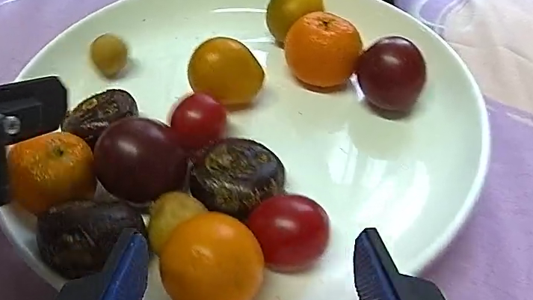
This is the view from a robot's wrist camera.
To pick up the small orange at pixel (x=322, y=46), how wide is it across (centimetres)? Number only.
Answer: 4.2
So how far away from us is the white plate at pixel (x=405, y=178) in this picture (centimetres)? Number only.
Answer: 21.4
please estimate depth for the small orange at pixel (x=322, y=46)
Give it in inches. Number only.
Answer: 9.8
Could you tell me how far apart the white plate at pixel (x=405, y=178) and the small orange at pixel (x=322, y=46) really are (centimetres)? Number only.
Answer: 8.5
